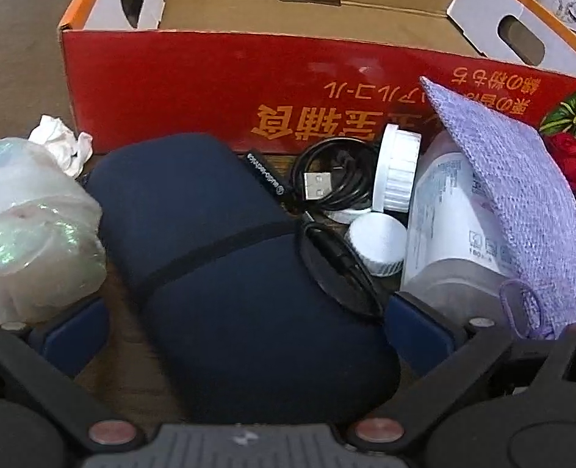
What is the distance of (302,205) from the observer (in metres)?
0.199

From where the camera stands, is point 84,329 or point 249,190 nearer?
point 84,329

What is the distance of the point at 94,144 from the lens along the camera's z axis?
20.9 cm

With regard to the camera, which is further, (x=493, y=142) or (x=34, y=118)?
(x=34, y=118)

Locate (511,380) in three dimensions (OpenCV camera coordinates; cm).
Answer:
(4.9, 3.3, 8.8)

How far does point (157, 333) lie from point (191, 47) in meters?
0.115

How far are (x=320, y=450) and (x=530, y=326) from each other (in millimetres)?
103

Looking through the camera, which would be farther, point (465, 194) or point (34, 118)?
point (34, 118)

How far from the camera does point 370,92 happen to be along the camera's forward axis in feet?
0.676

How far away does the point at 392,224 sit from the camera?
198 mm

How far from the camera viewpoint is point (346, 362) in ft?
0.459

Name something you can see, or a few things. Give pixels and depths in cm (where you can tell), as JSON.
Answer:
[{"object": "black USB cable", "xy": [331, 176]}, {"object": "dark navy case", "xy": [227, 261], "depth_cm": 15.3}, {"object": "clear plastic bottle", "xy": [447, 230]}]

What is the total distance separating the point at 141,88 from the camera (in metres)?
0.187

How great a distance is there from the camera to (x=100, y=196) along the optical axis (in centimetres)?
17.7

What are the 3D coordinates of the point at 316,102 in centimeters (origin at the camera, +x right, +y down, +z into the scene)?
(1.4, -6.1, 20.7)

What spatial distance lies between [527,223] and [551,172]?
0.066 metres

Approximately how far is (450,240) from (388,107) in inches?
3.46

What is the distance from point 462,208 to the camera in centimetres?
16.5
